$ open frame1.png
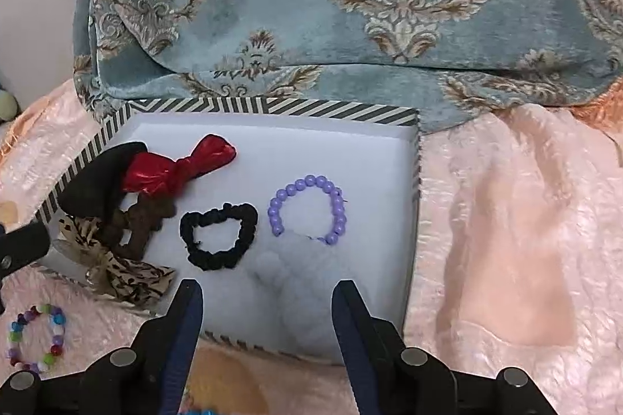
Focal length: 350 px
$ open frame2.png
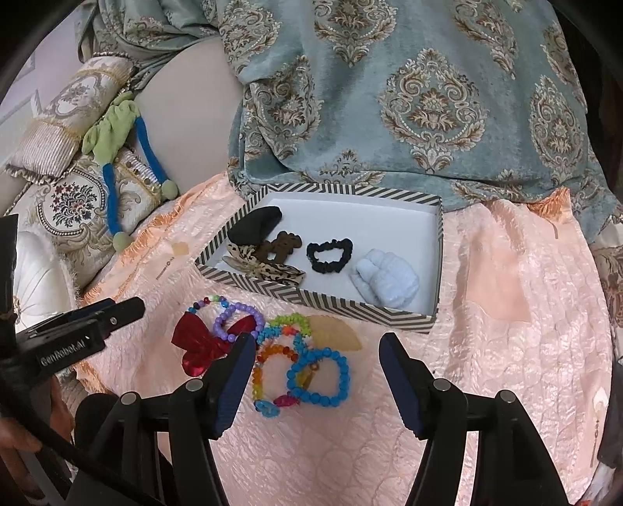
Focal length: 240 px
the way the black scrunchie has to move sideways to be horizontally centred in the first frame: right.
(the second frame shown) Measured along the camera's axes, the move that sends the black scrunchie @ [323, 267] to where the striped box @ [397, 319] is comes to 70 mm to the right, 53 mm down and 81 mm back.
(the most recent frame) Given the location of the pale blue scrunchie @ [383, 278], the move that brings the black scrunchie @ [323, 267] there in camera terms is 60 mm to the right, 13 mm down and 68 mm back.
